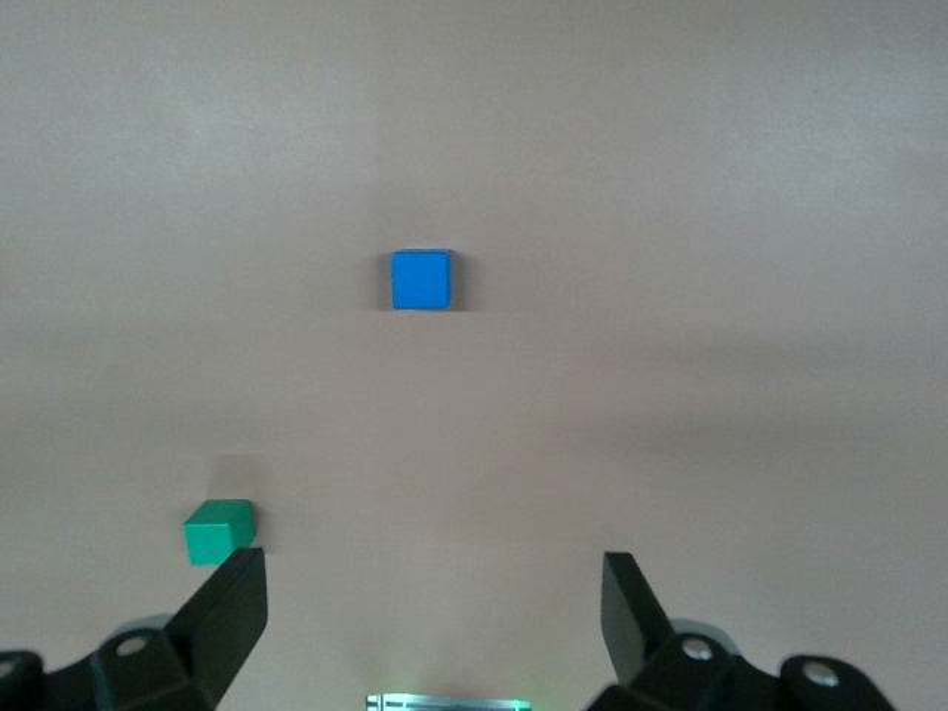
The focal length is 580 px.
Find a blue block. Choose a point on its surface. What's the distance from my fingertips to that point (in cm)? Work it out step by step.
Where the fingertips would meet: pixel (440, 566), depth ≈ 16.4 cm
Blue block: pixel (419, 270), depth ≈ 50.2 cm
Forward = object depth - fingertip depth = 50.2 - 16.4 = 33.8 cm
Right of the fingertips ≈ -4.0 cm
Down from the fingertips ≈ -13.6 cm
Total distance = √(forward² + right² + down²) = √(33.8² + (-4.0)² + (-13.6)²) = 36.7 cm
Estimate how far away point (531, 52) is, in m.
0.499
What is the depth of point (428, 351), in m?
0.571
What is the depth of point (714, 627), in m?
0.645
